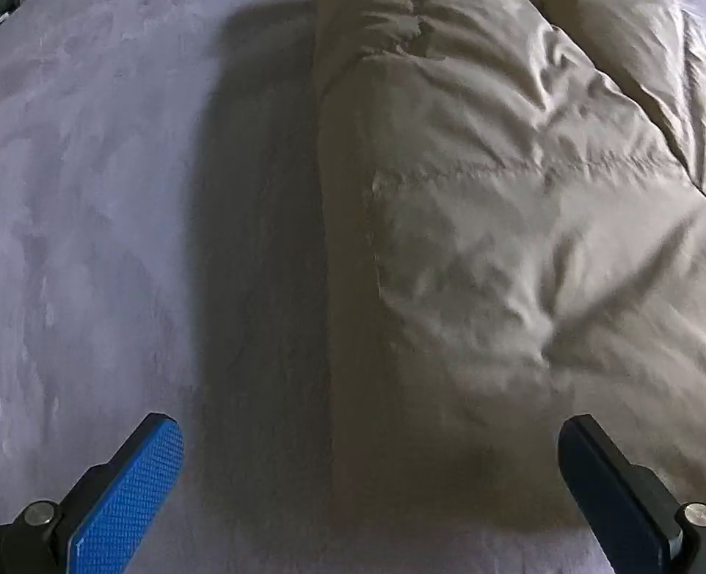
Q: Find out if the point at (495, 478) is farther than 2.8 inches from the camera
Write 1 for yes and 0 for no.
A: 1
Q: Of the point at (125, 328) and the point at (683, 202), which one is farther from the camera?
A: The point at (125, 328)
Q: How much greater is the camera distance to the point at (107, 429) than to the point at (474, 155)?
A: About 2.6 inches
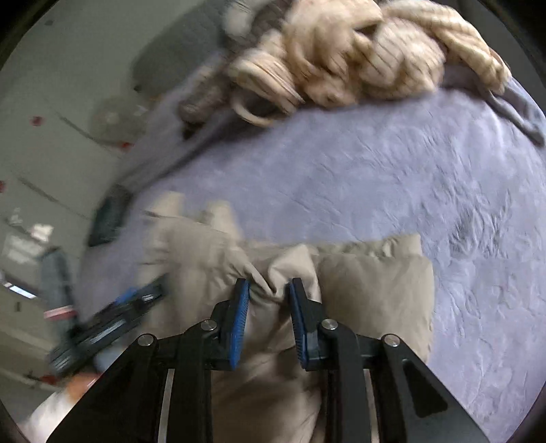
Q: Find out if the point at (307, 135) is farther than 20 inches from the camera
Write 1 for yes and 0 for no.
A: 0
Q: Of the point at (225, 256) and the point at (270, 196), which one is farther from the camera?
A: The point at (270, 196)
Q: How much greater is the camera distance to the point at (261, 167) than to the point at (356, 341)?
A: About 10.0 inches
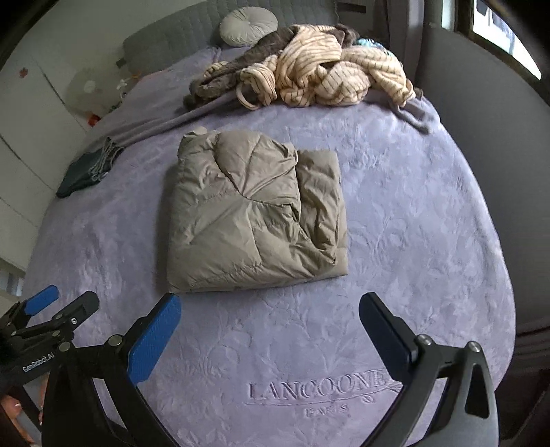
Q: Find out if the point at (311, 259) is farther than 4.9 inches from the camera
Write 1 for yes and 0 for no.
A: 1
Q: Of the point at (130, 138) and the point at (319, 107), which one is farther from the camera?
A: The point at (130, 138)
Q: How much greater is the camera distance to the point at (215, 115) than to the point at (366, 262)?
A: About 11.5 inches
